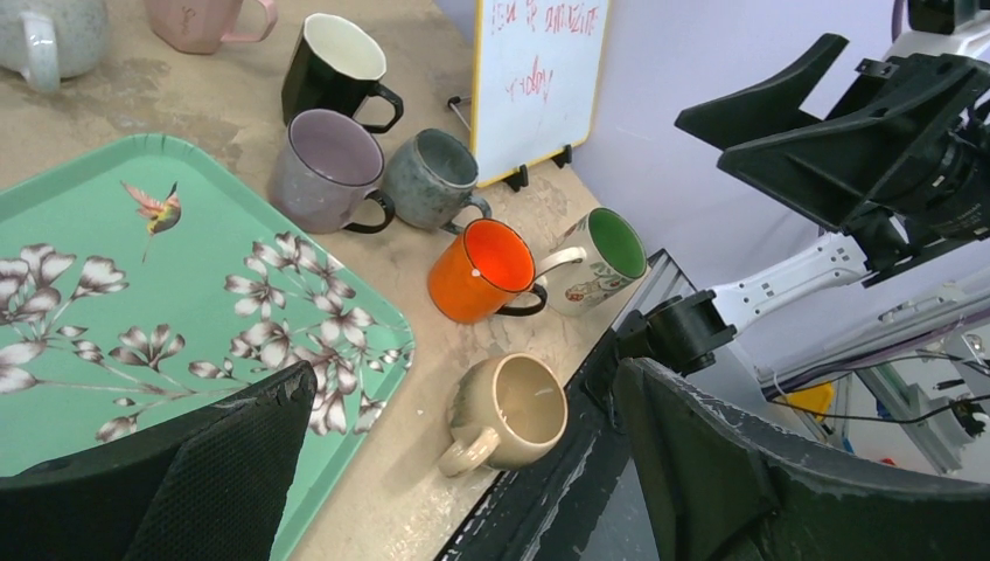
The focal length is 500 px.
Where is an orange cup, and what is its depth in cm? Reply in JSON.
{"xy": [482, 271], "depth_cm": 50.9}
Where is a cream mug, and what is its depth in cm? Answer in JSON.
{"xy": [592, 265], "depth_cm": 59.2}
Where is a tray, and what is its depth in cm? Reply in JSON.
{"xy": [118, 357], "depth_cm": 34.7}
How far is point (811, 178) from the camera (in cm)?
28.9
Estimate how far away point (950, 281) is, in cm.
68.1
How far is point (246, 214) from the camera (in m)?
0.459
